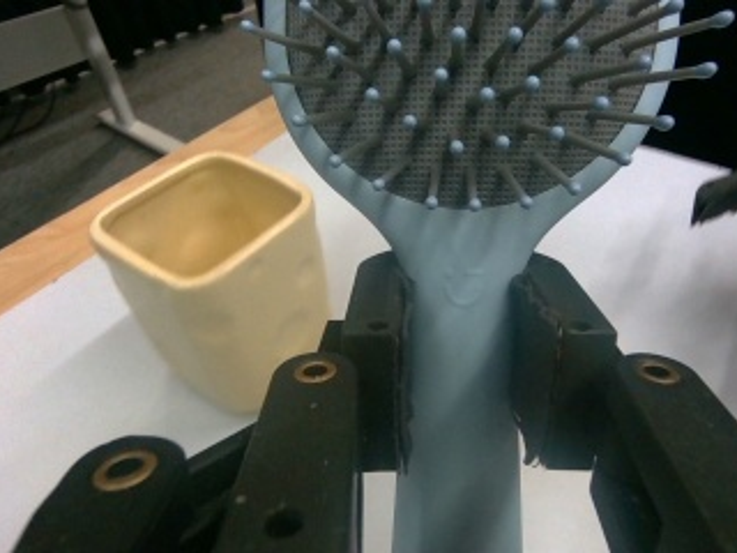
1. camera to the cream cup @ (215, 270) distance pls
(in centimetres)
21.1 cm
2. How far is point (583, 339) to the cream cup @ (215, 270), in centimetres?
16.9 cm
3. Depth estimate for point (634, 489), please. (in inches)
2.4 in
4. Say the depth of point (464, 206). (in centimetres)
8.7 cm
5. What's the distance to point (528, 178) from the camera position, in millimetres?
84 mm
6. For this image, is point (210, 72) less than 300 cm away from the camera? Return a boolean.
True
